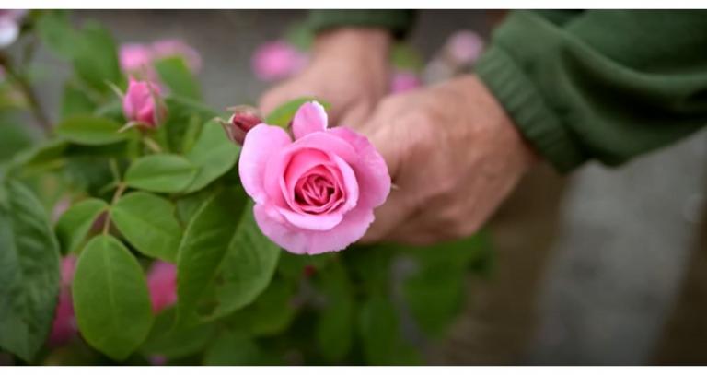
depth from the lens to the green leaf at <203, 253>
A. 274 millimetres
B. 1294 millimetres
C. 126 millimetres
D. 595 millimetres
D
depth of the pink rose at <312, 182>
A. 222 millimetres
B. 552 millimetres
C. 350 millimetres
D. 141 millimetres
B
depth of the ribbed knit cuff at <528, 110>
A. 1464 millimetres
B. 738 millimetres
B
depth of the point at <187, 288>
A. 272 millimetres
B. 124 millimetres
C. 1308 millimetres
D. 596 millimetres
D
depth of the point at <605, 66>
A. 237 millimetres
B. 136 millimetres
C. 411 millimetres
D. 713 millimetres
D
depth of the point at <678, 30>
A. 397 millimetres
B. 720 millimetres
B
